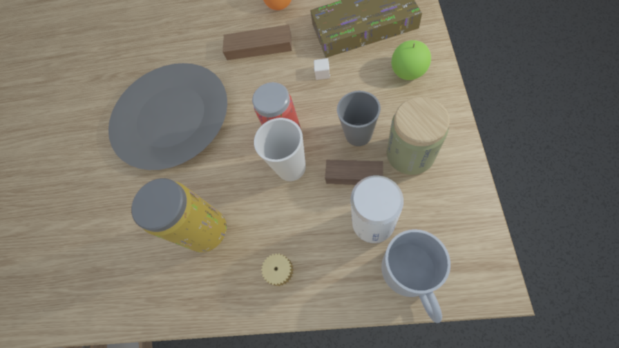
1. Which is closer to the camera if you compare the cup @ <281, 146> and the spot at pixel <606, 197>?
the cup @ <281, 146>
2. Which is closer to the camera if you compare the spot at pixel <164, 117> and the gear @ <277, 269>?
the gear @ <277, 269>
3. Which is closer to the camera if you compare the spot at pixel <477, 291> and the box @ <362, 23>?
the spot at pixel <477, 291>
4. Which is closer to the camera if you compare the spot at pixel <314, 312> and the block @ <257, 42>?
the spot at pixel <314, 312>
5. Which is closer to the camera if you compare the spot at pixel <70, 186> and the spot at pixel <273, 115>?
the spot at pixel <273, 115>
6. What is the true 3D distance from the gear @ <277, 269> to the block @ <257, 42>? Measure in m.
0.452 meters
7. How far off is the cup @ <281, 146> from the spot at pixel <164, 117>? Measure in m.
0.270 meters
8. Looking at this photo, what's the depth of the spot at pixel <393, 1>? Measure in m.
0.657 meters
